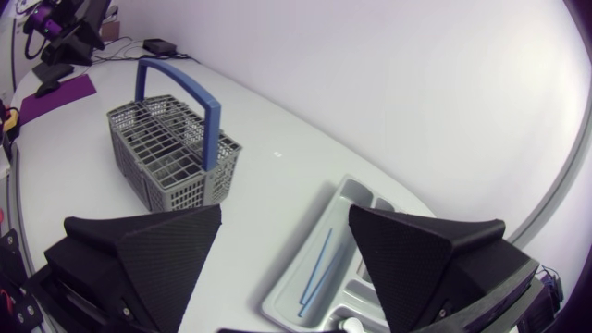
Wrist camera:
**Question:** How much distance separates the camera from the basket at x=171, y=152 in inches?
**Answer:** 10.1 inches, roughly.

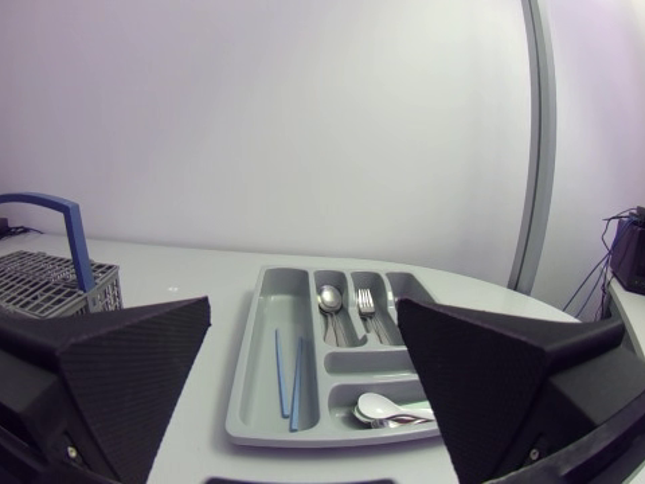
**Question:** How much distance separates the camera from pixel x=113, y=71 in inches?
**Answer:** 25.1 inches, roughly.

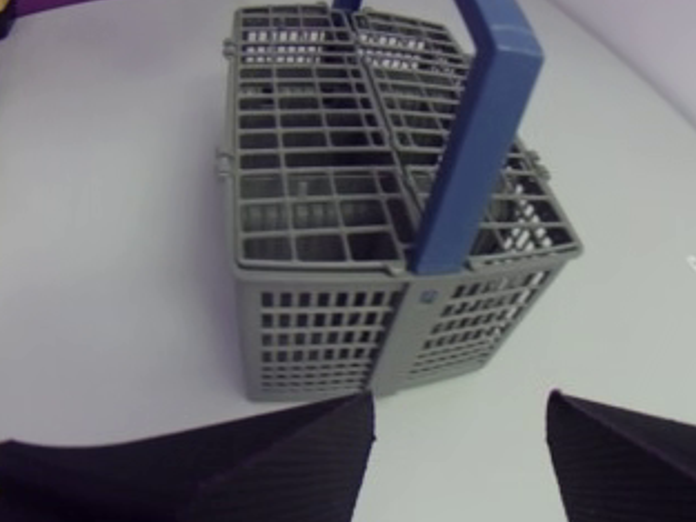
**Question:** How much distance separates the camera from pixel x=52, y=463 in inches?
**Answer:** 2.3 inches, roughly.

